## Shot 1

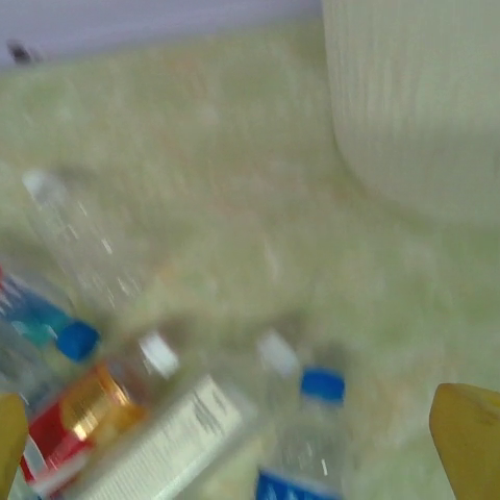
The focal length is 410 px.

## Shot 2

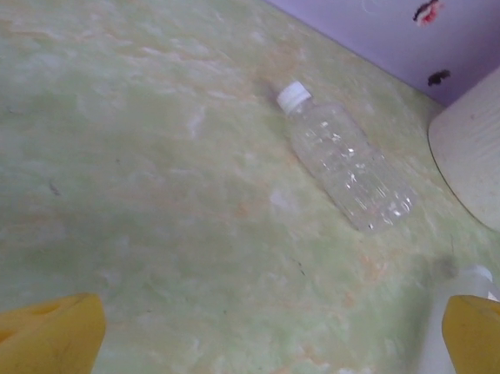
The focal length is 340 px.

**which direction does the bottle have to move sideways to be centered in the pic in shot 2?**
left

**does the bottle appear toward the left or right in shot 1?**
left

